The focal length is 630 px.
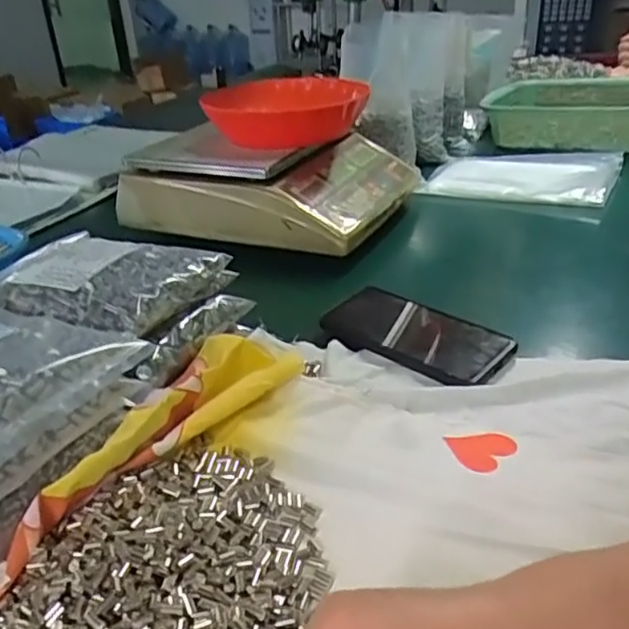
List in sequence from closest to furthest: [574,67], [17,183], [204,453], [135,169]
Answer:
1. [204,453]
2. [135,169]
3. [17,183]
4. [574,67]

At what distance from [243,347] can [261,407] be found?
0.052 m

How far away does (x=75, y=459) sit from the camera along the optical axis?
0.393 metres

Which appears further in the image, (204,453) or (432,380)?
(432,380)

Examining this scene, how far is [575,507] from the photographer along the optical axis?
0.383 m

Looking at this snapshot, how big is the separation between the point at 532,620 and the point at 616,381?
12.15 inches

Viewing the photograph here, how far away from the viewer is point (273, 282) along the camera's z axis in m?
0.773

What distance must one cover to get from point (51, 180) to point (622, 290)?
82.4 cm

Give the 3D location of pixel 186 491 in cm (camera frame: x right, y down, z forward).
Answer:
(-8.2, 11.4, 40.4)

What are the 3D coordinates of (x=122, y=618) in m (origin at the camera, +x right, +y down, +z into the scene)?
(-0.094, 0.149, 0.307)

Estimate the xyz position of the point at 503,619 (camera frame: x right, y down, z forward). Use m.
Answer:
(0.066, 0.106, 0.219)

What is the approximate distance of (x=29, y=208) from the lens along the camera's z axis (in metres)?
0.954

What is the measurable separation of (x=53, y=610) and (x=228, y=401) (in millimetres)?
180

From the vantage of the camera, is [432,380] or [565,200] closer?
[432,380]

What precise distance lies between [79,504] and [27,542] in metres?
0.042

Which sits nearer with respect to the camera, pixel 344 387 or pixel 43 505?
pixel 43 505

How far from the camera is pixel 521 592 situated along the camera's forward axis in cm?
22.9

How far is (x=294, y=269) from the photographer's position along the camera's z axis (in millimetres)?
750

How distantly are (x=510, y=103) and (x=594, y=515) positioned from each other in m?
0.846

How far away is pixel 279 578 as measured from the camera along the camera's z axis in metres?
0.342

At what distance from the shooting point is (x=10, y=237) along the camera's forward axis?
676 mm

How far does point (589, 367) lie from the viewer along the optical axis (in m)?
0.498

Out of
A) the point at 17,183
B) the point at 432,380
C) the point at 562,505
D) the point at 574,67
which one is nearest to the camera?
the point at 562,505
